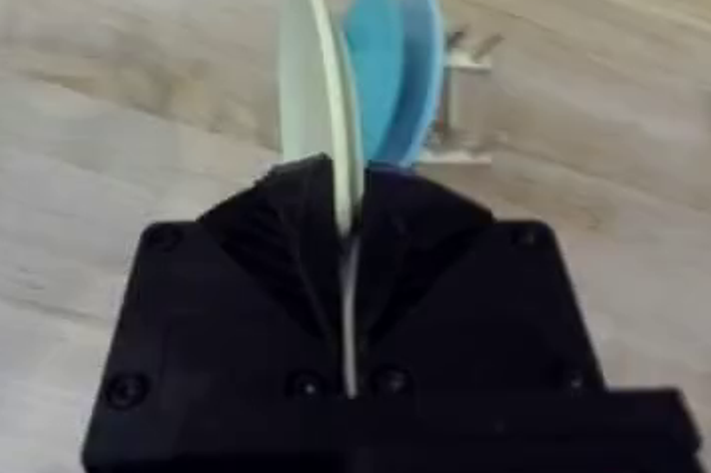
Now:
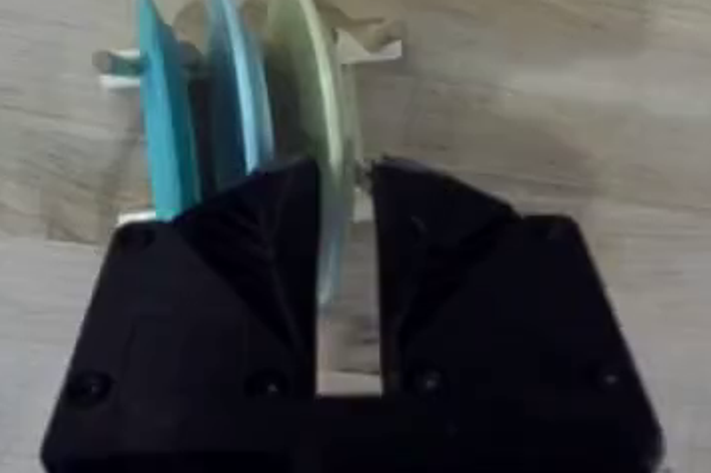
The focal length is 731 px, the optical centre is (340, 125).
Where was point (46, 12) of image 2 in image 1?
[283, 10]
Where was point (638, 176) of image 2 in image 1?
[636, 171]
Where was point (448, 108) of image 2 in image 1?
[518, 107]
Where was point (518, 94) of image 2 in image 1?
[562, 106]
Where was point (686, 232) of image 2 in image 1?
[666, 213]
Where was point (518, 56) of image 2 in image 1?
[564, 83]
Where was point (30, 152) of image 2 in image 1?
[260, 90]
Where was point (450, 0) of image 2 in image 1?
[525, 43]
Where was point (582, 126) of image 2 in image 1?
[601, 133]
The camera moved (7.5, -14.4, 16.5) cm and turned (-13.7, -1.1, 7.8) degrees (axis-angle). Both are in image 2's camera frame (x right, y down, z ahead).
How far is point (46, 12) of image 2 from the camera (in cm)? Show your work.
Match in image 1: (283, 10)
Lens distortion: small
Corrected for the turn = (283, 10) rotated by (13.7, 1.1, -7.8) degrees = (265, -170)
Shift in x = 265 − 46 = 219 px
Pixels from centre = 265 − 340 = -75 px
Depth = (focal length × move right − pixels from centre × move ahead) ÷ shift = (731 × 7.5 − (-75) × 16.5) ÷ 219 = (5482.5 − (-1237.5)) ÷ 219 = 6720 ÷ 219 = 30.7 cm
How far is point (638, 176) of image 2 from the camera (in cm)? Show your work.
Match in image 1: (636, 171)
Lens distortion: small
Corrected for the turn = (636, 171) rotated by (13.7, 1.1, -7.8) degrees = (650, -48)
Shift in y = -48 − 176 = -224 px
Pixels from centre = -48 − 125 = -173 px
Depth = (focal length × move down − pixels from centre × move ahead) ÷ shift = (731 × (-14.4) − (-173) × 16.5) ÷ (-224) = (-10526.4 − (-2854.5)) ÷ (-224) = -7671.9 ÷ (-224) = 34.2 cm
